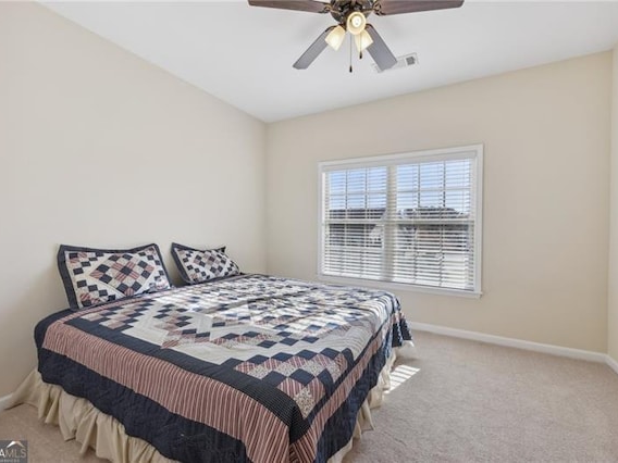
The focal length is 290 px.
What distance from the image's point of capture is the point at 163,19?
2.16 metres

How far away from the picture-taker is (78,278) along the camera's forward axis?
6.66 ft

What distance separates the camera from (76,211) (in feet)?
7.26

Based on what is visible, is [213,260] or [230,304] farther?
[213,260]

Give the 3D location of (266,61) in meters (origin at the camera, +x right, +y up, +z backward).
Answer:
(-0.40, 1.58, -2.68)

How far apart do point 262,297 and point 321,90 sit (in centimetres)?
237

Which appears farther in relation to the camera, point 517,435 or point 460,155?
point 460,155

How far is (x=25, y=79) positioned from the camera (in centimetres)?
194

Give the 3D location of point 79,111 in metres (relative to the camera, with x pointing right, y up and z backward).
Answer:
(-1.77, 0.93, -2.22)

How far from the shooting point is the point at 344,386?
138 cm

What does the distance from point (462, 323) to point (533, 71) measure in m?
2.55

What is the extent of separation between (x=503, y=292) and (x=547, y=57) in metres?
2.19

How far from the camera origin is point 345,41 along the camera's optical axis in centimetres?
238

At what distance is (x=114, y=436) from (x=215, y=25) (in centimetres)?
272

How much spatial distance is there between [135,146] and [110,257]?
1.03 meters

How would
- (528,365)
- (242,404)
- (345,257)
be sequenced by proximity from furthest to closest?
(345,257)
(528,365)
(242,404)

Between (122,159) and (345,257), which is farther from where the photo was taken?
(345,257)

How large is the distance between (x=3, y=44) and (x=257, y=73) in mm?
1816

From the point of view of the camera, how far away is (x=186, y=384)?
3.94 ft

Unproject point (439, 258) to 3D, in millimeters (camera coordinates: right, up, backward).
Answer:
(1430, -294, -3190)

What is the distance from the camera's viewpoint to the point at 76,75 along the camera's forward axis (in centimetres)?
221

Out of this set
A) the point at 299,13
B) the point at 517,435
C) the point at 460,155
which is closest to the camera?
the point at 517,435

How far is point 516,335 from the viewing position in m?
2.84
